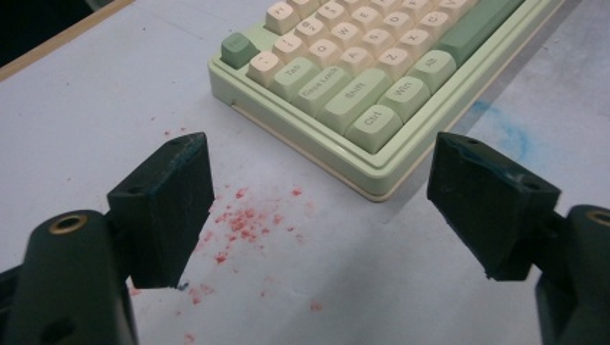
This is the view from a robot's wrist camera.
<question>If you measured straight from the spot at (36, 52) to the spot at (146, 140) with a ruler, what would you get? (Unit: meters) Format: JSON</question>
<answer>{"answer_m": 0.298}</answer>
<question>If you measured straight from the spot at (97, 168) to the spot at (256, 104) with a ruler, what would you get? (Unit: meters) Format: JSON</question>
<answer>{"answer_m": 0.121}</answer>
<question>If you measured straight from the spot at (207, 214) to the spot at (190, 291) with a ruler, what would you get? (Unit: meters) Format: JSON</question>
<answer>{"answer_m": 0.065}</answer>
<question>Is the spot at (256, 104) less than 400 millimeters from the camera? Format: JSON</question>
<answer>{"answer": true}</answer>
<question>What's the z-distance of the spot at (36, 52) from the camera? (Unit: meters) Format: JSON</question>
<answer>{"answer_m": 0.378}</answer>
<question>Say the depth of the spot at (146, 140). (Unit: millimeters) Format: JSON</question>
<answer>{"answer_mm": 215}</answer>
